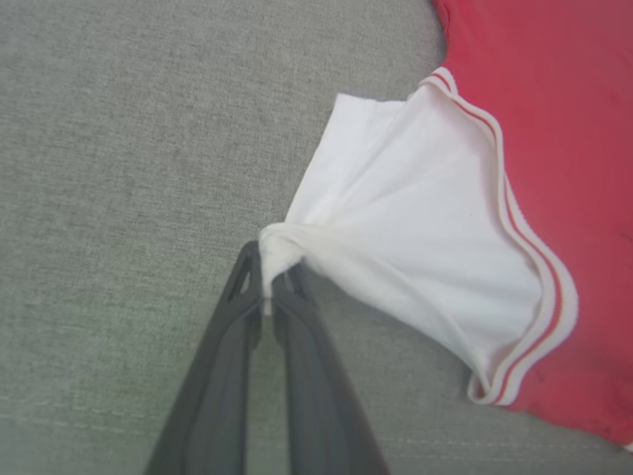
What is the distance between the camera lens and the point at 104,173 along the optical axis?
11.4 cm

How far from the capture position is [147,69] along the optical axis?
0.131 m

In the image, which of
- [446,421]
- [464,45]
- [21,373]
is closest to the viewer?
[21,373]

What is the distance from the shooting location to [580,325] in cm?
14.4

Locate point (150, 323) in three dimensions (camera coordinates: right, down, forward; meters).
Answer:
(-0.058, 0.030, 0.106)

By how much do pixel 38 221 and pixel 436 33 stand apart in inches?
8.66

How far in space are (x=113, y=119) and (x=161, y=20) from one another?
0.202ft

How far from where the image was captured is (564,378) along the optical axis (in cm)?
14.5

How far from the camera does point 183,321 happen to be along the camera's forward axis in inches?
4.31

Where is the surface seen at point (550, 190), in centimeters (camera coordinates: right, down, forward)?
(11.2, -2.2, 16.4)

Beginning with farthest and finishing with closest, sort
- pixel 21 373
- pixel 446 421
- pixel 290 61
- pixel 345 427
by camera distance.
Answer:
pixel 290 61, pixel 446 421, pixel 21 373, pixel 345 427

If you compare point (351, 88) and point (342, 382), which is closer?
point (342, 382)

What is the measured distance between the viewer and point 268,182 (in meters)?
0.130

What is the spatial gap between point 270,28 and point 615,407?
0.238 metres

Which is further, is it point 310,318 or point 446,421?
point 446,421

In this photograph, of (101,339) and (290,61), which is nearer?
(101,339)

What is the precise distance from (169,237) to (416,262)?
9.5 cm

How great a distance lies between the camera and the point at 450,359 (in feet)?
0.446

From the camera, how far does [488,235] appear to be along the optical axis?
0.145 meters

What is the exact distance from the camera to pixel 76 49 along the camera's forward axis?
126 millimetres

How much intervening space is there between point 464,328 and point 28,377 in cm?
15.6

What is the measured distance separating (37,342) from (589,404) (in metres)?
0.219

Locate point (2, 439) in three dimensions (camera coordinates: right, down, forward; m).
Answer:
(-0.098, 0.064, 0.087)
